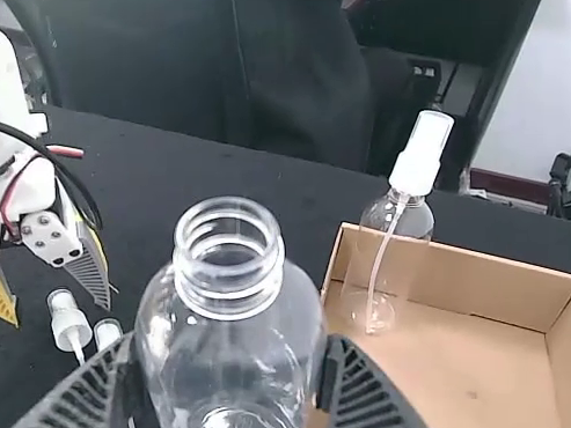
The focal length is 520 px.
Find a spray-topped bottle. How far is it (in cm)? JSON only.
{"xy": [383, 263], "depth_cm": 32.4}
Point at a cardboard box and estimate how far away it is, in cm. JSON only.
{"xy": [487, 352], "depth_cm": 33.4}
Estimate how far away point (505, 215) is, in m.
0.43
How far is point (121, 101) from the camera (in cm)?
85.3
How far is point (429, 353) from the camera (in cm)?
33.3
